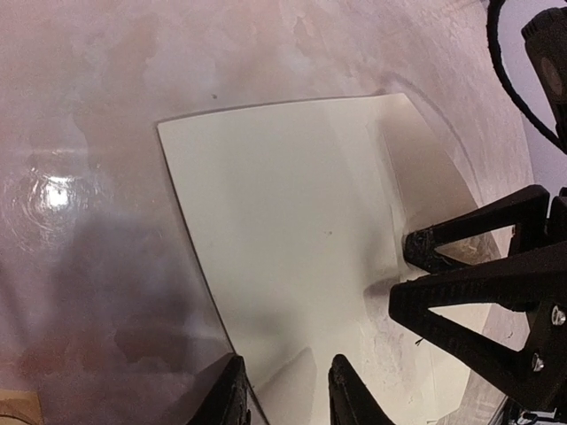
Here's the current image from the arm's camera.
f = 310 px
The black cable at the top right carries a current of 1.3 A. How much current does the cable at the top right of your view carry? 1.3 A
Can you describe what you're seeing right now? A white, folded paper-like sheet lies on a glossy pinkish surface, with a black open-framed gripper reaching in from the right and two dark fingertips at the bottom.
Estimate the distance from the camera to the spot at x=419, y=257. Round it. ~6 in
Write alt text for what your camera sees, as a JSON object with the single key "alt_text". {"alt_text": "A white, folded paper-like sheet on a shiny pinkish surface, with black gripper parts at the right and bottom edges."}
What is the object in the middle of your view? A white, folded paper-like sheet
